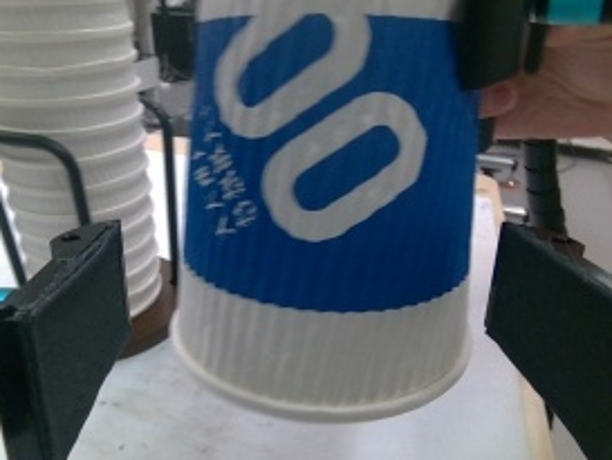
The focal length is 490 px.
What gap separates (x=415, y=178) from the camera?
0.077 meters

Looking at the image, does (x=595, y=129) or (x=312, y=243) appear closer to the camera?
(x=312, y=243)

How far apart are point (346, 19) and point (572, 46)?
0.151 metres

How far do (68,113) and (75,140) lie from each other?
0.50 inches

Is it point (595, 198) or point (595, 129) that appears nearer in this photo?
point (595, 129)

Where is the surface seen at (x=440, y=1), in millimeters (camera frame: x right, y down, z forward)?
(19, -33, 72)

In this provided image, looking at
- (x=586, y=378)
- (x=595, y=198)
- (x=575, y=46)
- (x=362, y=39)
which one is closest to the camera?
(x=362, y=39)

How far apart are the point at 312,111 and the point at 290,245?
21mm

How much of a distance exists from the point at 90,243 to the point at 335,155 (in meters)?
0.061

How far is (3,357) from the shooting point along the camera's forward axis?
0.075 metres

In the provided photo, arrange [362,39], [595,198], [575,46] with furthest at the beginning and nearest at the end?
[595,198], [575,46], [362,39]

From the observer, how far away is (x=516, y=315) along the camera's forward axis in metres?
0.119

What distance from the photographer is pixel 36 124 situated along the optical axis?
21.7 centimetres

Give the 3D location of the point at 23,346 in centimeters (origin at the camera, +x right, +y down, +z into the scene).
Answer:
(-4.6, 1.9, 7.5)

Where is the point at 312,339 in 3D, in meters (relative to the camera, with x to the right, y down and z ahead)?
(0.001, 0.018, 0.080)

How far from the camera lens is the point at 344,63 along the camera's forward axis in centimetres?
7.1

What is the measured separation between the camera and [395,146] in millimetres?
75

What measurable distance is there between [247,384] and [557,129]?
19.9 cm

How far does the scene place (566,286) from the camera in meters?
0.102

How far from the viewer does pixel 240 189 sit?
78 millimetres

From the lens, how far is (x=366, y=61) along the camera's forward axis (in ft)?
0.234

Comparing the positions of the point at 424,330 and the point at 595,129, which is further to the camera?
the point at 595,129

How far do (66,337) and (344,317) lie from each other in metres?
0.051
